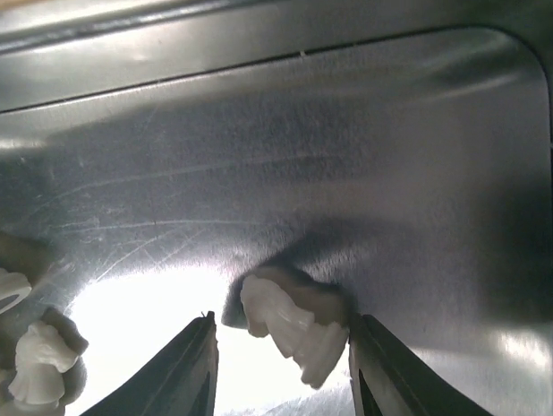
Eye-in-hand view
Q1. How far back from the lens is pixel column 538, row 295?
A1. 0.092 metres

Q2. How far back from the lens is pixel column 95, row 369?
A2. 0.111 metres

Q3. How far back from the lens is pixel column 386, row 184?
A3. 0.092 metres

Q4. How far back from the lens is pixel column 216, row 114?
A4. 0.093 metres

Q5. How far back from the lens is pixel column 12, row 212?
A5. 0.105 metres

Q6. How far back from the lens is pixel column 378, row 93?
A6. 0.088 metres

